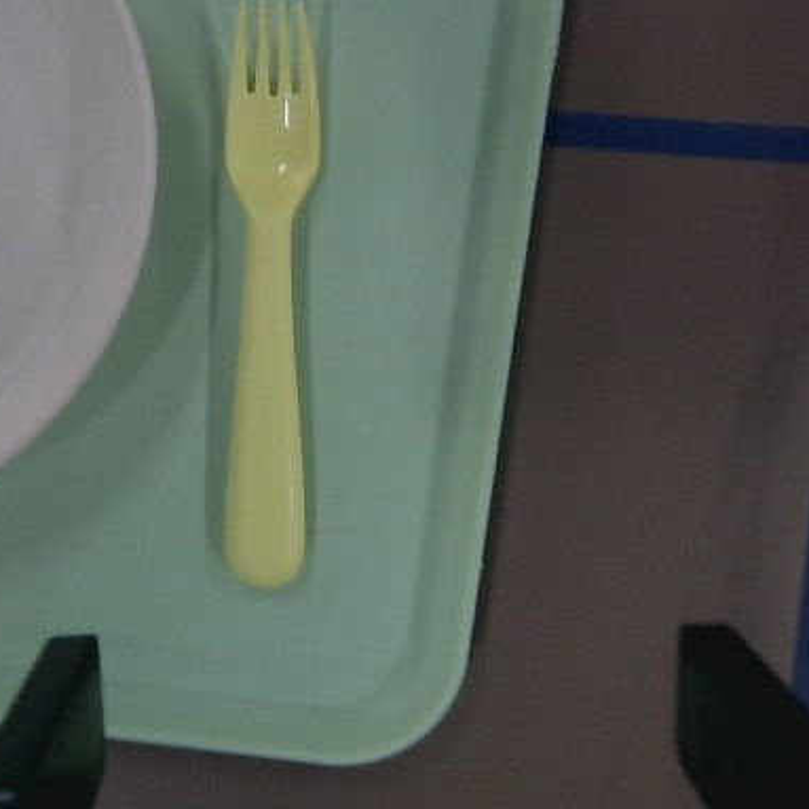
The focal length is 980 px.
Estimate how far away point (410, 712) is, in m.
0.27
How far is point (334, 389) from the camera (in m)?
0.27
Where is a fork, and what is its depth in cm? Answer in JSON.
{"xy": [271, 106], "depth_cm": 26.2}
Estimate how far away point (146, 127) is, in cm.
24.2
